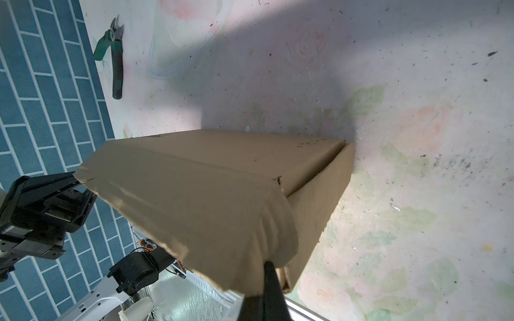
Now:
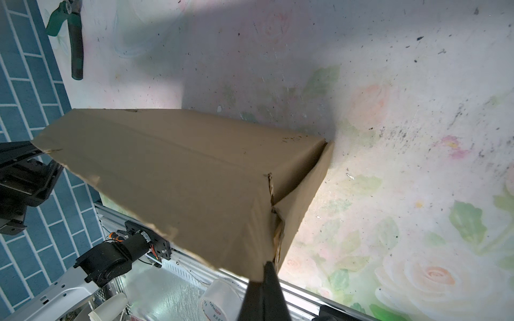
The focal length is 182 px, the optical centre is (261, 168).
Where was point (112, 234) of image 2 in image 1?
[142, 241]
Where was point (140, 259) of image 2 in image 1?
[167, 269]
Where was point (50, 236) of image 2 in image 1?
[89, 241]
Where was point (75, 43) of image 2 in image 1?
[117, 67]
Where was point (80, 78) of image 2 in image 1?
[120, 97]
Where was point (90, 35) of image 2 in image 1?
[129, 59]
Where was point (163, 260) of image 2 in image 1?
[187, 272]
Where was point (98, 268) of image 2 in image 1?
[129, 278]
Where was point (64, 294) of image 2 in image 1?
[99, 303]
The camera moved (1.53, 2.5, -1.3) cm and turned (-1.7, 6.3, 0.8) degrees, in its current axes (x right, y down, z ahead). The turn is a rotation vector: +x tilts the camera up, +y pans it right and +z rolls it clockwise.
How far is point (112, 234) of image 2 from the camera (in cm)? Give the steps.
Same point in image 1: (142, 241)
Lens distortion: small
Corrected for the turn = (142, 241) rotated by (1.7, -6.3, -0.8) degrees = (114, 242)
Disparity in y = 242 - 234 = 8 px, too small to triangulate
Estimated depth: about 63.5 cm
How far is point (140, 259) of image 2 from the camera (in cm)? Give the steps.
Same point in image 1: (167, 269)
Lens distortion: small, but non-square pixels can throw off triangulation
Estimated depth: about 61.6 cm
